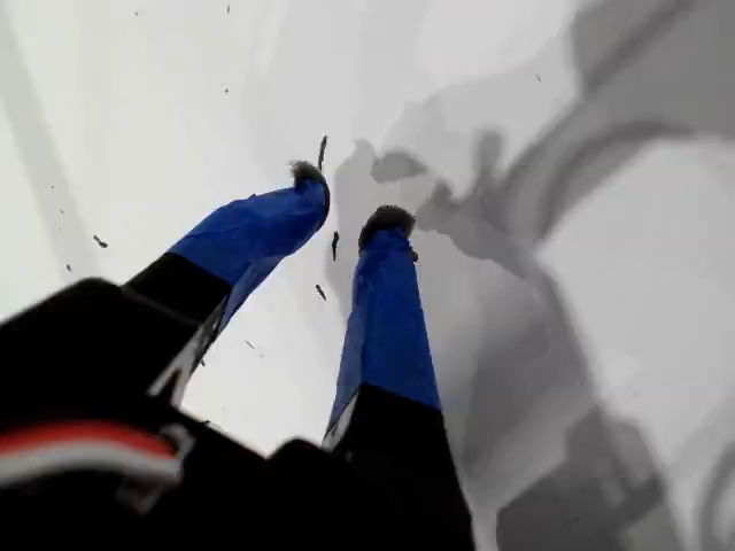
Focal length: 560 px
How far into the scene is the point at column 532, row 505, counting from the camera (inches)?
7.0 inches
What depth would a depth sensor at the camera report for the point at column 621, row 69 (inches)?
5.4 inches
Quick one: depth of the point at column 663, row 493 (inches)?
6.1 inches
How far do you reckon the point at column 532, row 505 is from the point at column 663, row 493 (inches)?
1.5 inches
